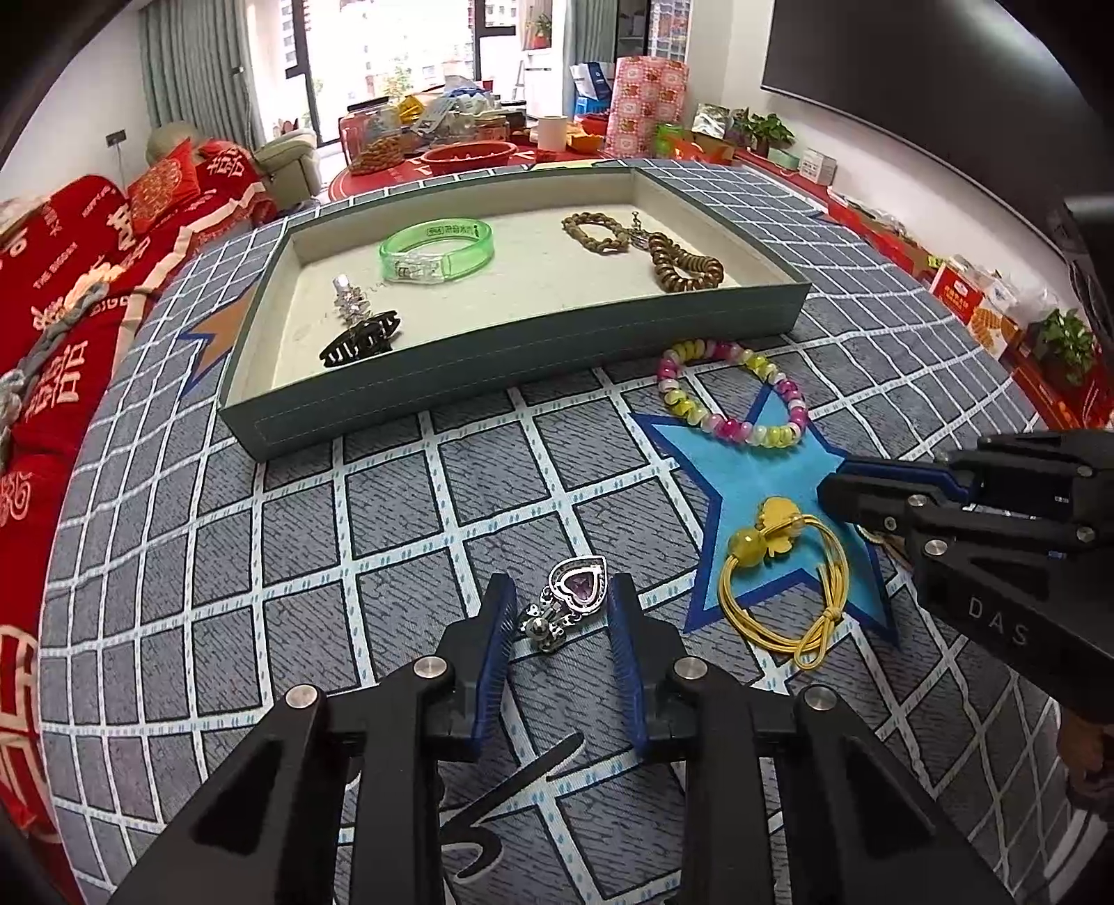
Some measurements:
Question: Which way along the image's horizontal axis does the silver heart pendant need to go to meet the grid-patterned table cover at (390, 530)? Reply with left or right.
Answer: left

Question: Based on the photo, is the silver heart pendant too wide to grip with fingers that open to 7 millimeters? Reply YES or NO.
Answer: YES

